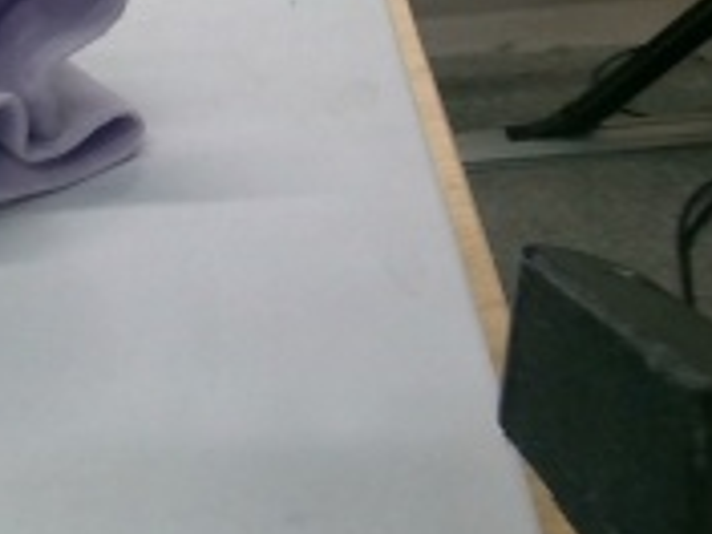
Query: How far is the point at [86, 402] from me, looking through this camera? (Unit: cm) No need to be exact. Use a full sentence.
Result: From the viewpoint of this photo, the point at [86, 402] is 18 cm away.
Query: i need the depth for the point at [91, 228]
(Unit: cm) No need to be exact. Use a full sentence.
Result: The distance from the camera to the point at [91, 228] is 23 cm.
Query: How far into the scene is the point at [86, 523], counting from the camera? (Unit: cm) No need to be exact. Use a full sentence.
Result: The estimated depth of the point at [86, 523] from the camera is 16 cm.
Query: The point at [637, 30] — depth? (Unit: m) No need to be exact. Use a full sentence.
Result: Along the camera's viewing axis, the point at [637, 30] is 1.75 m out.
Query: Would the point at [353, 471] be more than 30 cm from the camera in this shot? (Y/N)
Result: N.
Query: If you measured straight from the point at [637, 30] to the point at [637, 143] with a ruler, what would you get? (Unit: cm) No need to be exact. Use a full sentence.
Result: Between the point at [637, 30] and the point at [637, 143], the distance is 36 cm.
